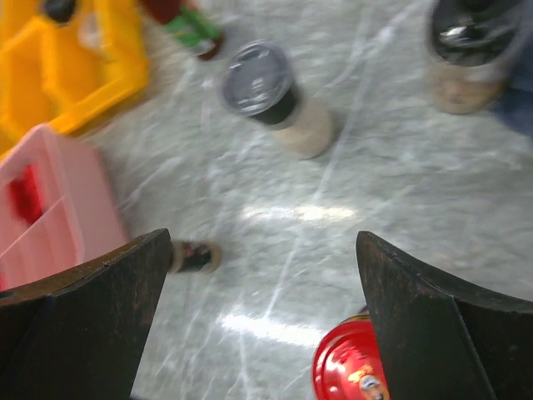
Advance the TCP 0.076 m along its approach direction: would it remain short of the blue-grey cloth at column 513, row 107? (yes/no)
yes
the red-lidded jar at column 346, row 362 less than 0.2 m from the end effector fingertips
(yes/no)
yes
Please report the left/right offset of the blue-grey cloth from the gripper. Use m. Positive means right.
0.213
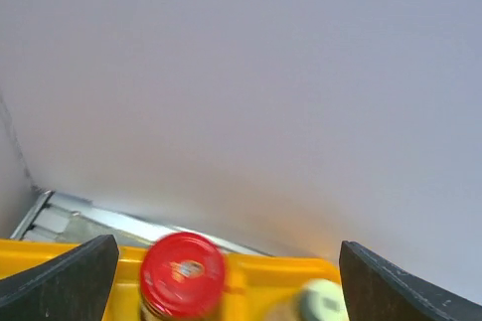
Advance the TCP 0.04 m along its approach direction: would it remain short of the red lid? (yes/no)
yes
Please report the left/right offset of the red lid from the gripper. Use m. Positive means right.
-0.040
